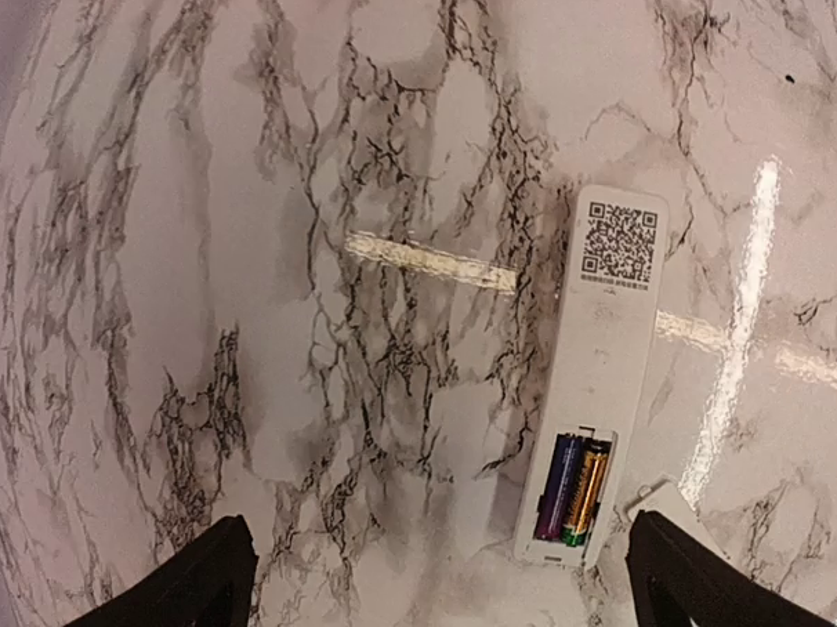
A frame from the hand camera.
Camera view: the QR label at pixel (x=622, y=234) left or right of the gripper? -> I'd say right.
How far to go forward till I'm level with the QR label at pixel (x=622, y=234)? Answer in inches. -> About 3.5 inches, forward only.
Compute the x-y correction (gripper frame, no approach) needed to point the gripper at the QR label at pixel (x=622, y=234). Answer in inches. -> It's 2.5 inches to the right and 1.8 inches up in the gripper's frame.
